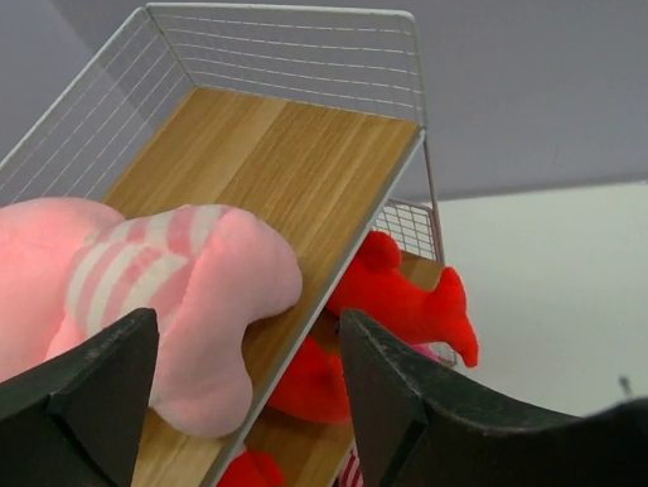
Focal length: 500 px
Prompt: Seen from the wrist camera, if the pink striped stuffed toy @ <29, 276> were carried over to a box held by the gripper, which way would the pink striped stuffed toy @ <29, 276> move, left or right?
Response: right

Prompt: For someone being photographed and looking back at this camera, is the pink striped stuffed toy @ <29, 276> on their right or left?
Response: right

